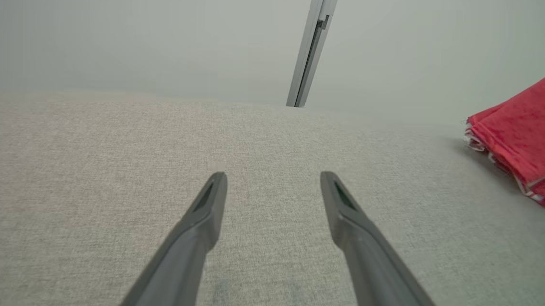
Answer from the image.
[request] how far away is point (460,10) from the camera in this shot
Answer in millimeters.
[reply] Roughly 658 millimeters.
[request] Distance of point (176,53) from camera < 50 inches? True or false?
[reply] True
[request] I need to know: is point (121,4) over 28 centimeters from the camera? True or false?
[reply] True
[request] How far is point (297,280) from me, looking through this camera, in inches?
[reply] Roughly 6.1 inches.
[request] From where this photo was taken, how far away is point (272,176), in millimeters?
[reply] Maybe 236 millimeters.
